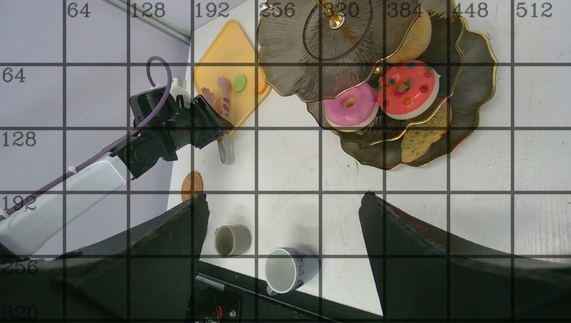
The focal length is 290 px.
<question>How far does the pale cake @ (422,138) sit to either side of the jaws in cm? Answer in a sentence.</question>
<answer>The left/right gap between the gripper fingers and the pale cake @ (422,138) measures 19.1 cm to the right.</answer>
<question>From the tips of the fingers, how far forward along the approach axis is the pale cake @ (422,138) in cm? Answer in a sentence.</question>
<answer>Moving straight along its axis, the tool tip reaches the level of the pale cake @ (422,138) after 20.4 cm.</answer>
